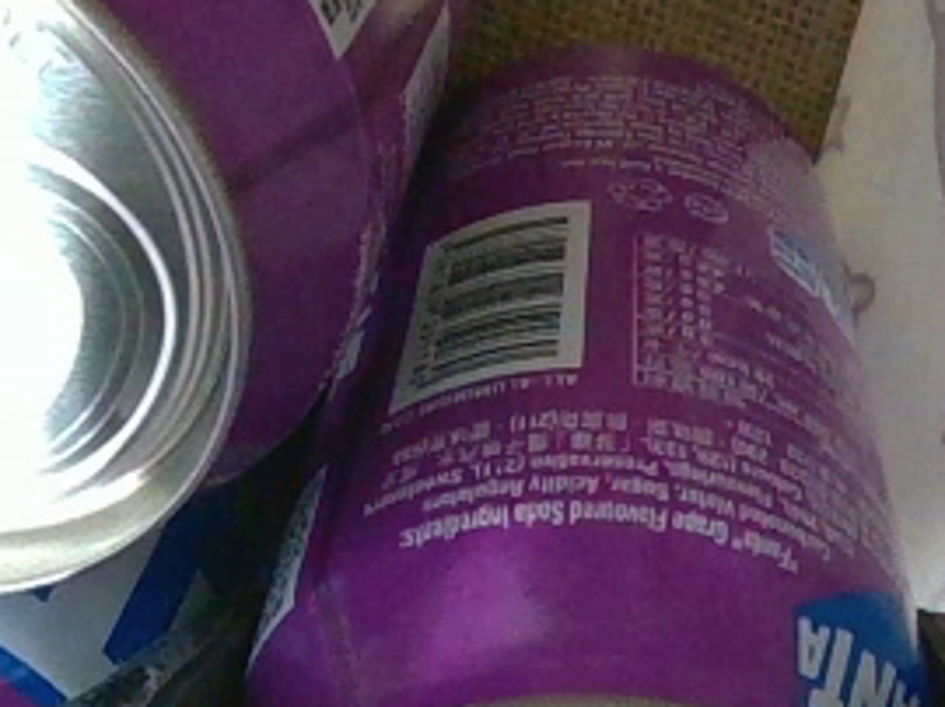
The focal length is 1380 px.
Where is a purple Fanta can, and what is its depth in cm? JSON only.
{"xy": [596, 516], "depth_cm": 10.6}
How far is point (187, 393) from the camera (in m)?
0.095
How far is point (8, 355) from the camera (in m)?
0.093
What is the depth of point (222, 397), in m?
0.096
